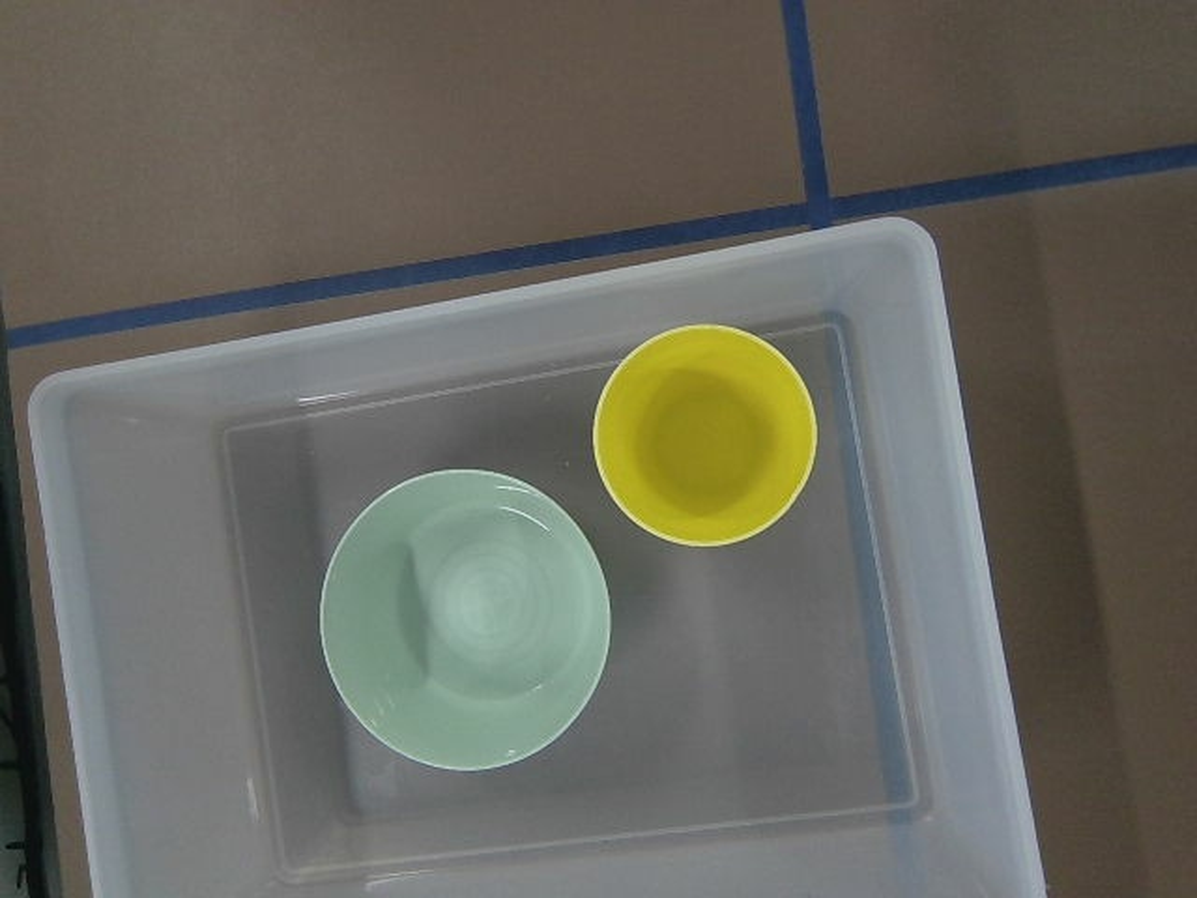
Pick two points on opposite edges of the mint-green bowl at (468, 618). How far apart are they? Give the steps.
True size ≈ 12.3 cm
Edge pixels: (465, 470), (465, 769)
Apparent size = 769 - 470 = 299 px
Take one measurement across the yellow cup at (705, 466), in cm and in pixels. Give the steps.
True size ≈ 8.0 cm
Edge pixels: (705, 326), (705, 545)
Apparent size = 545 - 326 = 219 px
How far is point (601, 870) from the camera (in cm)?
38.3
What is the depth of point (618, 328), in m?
0.36
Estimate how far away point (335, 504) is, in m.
0.41
